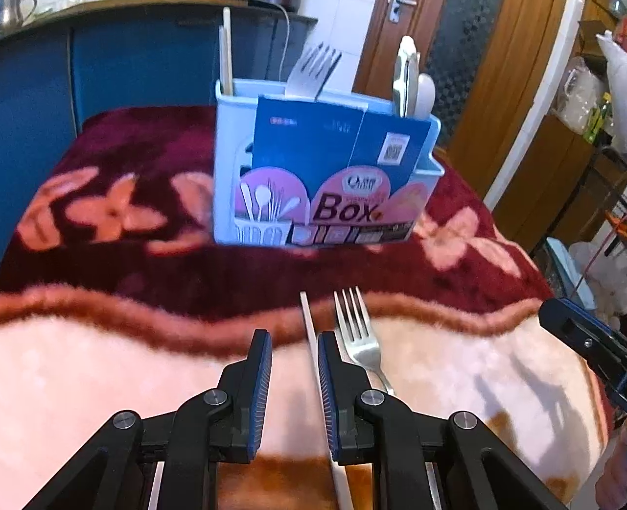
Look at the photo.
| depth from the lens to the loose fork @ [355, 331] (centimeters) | 19 |
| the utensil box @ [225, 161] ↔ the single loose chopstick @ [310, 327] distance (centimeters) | 12 |
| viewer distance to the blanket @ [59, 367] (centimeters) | 12 |
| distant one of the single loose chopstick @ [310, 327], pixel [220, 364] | single loose chopstick @ [310, 327] |
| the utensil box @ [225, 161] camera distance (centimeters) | 19 |
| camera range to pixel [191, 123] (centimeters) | 37 |
